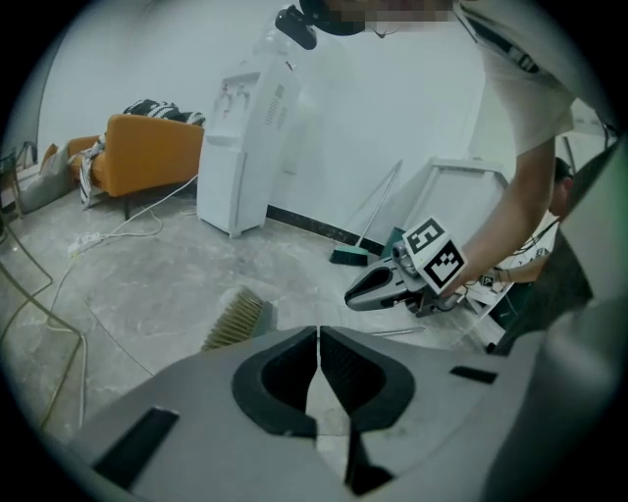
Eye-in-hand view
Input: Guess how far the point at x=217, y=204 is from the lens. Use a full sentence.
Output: Relative to the camera, the point at x=217, y=204 sits at a depth of 61.9 cm.
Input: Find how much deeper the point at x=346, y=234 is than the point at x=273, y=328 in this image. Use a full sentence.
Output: The point at x=346, y=234 is farther from the camera than the point at x=273, y=328 by 68.9 cm.
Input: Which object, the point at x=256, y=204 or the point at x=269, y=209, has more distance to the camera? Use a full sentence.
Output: In this photo, of the point at x=256, y=204 and the point at x=269, y=209, the more distant one is the point at x=269, y=209.
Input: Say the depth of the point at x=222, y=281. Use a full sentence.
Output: The distance from the camera to the point at x=222, y=281 is 44.6 cm.
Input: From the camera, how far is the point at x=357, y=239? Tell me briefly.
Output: The depth at the point at x=357, y=239 is 107.0 cm.
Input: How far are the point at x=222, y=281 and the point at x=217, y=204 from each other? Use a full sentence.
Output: The distance separating the point at x=222, y=281 and the point at x=217, y=204 is roughly 40.3 cm.
